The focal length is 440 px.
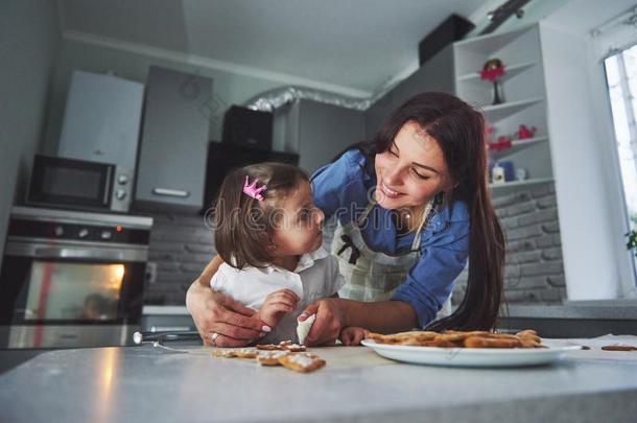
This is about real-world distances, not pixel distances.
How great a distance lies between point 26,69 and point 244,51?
1.42m

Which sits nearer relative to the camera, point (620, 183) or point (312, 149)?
point (620, 183)

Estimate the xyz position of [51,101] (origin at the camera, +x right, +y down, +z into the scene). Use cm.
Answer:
(-164, -67, 271)

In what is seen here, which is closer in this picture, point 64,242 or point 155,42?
point 64,242

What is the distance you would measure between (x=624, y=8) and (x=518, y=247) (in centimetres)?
114

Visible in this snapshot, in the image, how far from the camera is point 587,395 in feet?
0.87

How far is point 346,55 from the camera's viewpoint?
3018 mm

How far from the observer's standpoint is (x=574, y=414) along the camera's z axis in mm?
257

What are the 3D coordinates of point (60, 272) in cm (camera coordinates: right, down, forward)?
(-118, 28, 202)

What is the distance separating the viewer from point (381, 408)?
224 millimetres

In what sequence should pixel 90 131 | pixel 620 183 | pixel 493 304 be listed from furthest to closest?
pixel 90 131
pixel 620 183
pixel 493 304

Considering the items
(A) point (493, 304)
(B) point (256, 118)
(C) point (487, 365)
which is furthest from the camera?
(B) point (256, 118)

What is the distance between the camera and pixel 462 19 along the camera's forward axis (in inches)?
101

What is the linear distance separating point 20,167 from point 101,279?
0.65 metres

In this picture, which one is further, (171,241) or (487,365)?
(171,241)

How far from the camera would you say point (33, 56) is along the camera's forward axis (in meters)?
2.05

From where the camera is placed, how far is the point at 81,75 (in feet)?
8.19

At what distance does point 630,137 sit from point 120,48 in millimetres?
2976

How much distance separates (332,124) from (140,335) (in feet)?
7.88

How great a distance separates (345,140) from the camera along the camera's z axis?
9.68ft

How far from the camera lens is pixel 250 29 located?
2760mm

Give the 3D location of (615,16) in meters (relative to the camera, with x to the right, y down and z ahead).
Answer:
(1.33, -0.88, 1.98)

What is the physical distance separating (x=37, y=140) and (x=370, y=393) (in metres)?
2.74
